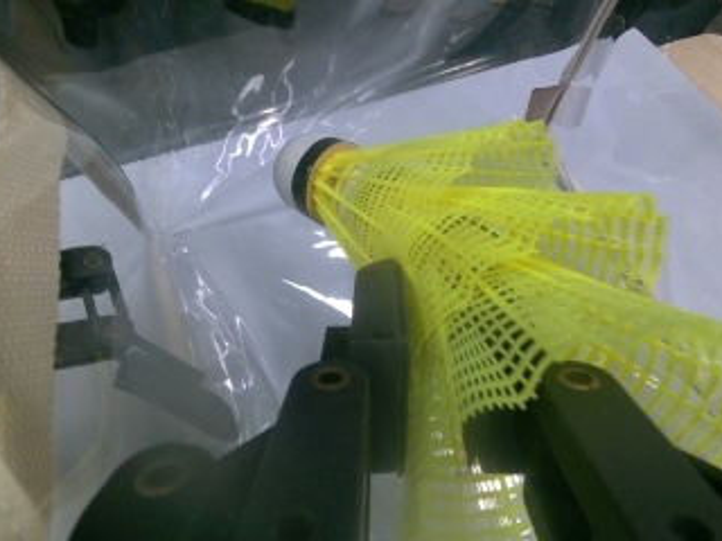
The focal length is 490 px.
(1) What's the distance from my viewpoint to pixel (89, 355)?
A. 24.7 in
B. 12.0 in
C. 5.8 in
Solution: C.
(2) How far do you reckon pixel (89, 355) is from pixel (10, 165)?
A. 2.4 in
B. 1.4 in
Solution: A.
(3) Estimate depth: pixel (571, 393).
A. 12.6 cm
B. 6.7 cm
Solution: B.
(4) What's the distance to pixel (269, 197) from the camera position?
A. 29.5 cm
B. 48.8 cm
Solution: A.
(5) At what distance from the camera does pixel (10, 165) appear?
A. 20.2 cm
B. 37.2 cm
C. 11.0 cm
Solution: C.
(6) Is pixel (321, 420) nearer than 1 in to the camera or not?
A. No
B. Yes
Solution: A.
